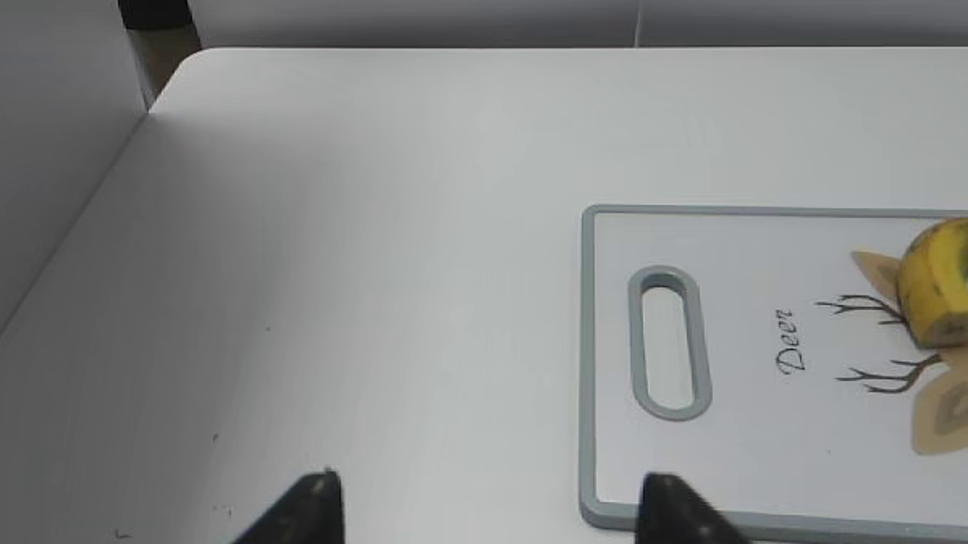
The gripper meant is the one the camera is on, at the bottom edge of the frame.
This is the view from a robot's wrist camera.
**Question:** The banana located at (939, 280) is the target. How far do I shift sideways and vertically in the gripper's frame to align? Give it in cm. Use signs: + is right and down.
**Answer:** [24.1, 5.4]

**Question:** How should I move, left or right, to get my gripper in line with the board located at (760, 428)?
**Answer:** right

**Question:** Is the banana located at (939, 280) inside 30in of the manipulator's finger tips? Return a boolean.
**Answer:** True

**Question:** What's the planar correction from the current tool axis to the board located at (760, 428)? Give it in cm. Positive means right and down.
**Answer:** [14.1, 11.9]

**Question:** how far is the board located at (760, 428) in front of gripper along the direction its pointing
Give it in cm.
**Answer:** 25.8

